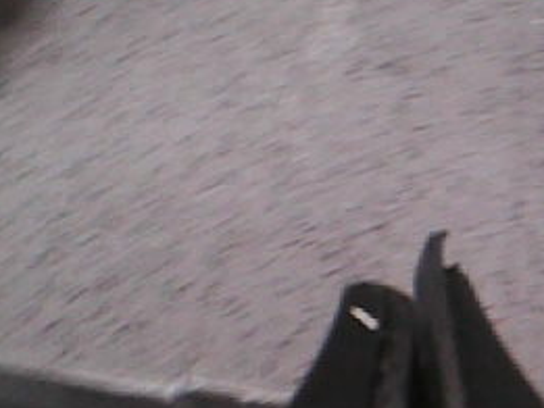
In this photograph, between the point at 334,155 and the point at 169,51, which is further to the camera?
the point at 169,51

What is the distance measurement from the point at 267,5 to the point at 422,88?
2.58 inches

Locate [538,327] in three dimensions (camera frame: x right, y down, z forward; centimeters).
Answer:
(7.2, 3.4, 27.7)

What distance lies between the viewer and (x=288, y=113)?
1.073 ft

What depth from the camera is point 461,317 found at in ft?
0.333

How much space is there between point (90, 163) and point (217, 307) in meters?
0.067

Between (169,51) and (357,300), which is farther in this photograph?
(169,51)

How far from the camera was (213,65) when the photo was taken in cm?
34.2

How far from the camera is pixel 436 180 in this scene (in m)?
0.306

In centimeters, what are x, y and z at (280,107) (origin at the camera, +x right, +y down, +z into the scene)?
(0.2, -3.1, 32.9)

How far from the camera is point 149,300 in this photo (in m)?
0.302

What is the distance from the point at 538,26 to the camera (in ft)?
1.078

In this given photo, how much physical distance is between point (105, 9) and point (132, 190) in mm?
77

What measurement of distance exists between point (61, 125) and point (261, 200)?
73mm

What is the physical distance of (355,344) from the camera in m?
0.098

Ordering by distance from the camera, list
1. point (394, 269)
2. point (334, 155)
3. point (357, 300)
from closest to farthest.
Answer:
point (357, 300), point (394, 269), point (334, 155)

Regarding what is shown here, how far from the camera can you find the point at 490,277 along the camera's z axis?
0.287 meters

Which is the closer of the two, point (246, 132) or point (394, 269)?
point (394, 269)

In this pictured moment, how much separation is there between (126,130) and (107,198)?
25 mm

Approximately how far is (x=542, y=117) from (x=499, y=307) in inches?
2.57

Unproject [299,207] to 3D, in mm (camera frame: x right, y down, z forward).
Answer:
(8, 1, 309)

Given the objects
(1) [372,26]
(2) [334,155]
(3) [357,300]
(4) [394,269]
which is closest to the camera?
(3) [357,300]

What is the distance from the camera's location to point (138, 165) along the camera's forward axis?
0.327 meters
